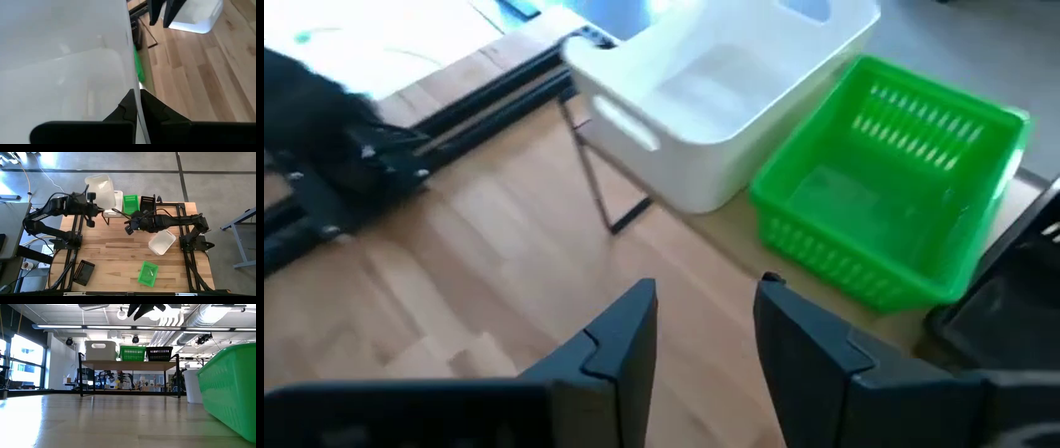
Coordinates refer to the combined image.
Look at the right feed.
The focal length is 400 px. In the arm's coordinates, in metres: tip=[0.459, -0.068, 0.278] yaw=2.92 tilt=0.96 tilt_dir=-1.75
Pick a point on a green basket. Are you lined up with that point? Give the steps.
Green basket: pixel (887, 174)
Spot straight below the gripper: (703, 433)
Offset right in the picture ≈ 0.147 m
Offset up in the picture ≈ 0.159 m
Picture right, in the arm's axes = (cos(yaw), sin(yaw)) = (cos(2.92), sin(2.92)) = (-0.976, 0.220)
Picture up, in the arm's axes = (-sin(yaw), cos(yaw)) = (-0.220, -0.976)
Move = offset right · picture right + offset up · picture up = 0.147 · (-0.976, 0.220) + 0.159 · (-0.220, -0.976) = (-0.178, -0.123) m
Goal = tip + move = (0.459, -0.068) + (-0.178, -0.123) = (0.281, -0.191) m
Length of the move = √((-0.178)² + (-0.123)²) = 0.216 m
Lined up (within 0.02 m)? 0.216 ≥ 0.02, so no
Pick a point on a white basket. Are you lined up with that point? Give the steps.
White basket: pixel (713, 86)
Spot straight below the gripper: (703, 433)
Offset right in the picture ≈ 0.020 m
Offset up in the picture ≈ 0.265 m
Picture right, in the arm's axes = (cos(yaw), sin(yaw)) = (cos(2.92), sin(2.92)) = (-0.976, 0.220)
Picture up, in the arm's axes = (-sin(yaw), cos(yaw)) = (-0.220, -0.976)
Move = offset right · picture right + offset up · picture up = 0.020 · (-0.976, 0.220) + 0.265 · (-0.220, -0.976) = (-0.078, -0.254) m
Goal = tip + move = (0.459, -0.068) + (-0.078, -0.254) = (0.381, -0.322) m
Length of the move = √((-0.078)² + (-0.254)²) = 0.266 m
Lined up (within 0.02 m)? 0.266 ≥ 0.02, so no
